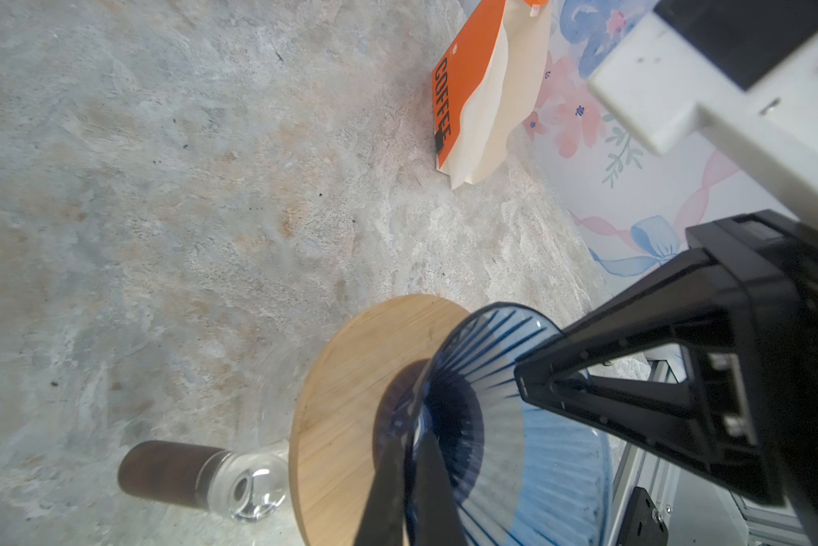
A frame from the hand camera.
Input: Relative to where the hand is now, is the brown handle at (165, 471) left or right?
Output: left
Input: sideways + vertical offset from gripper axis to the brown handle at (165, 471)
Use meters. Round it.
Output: 0.10 left, then 0.05 down
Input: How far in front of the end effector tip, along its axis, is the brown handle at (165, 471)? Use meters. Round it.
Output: 0.03
